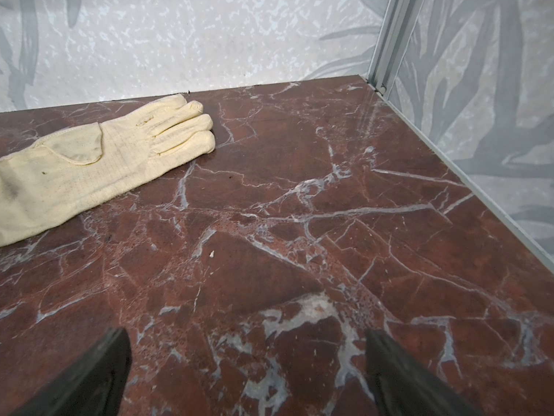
- What's the along-axis gap between the gripper tips and the pale glove?
- The pale glove is 200 millimeters ahead.
- Tell me whether the pale glove is left or right of the end effector.
- From what I can see, left.
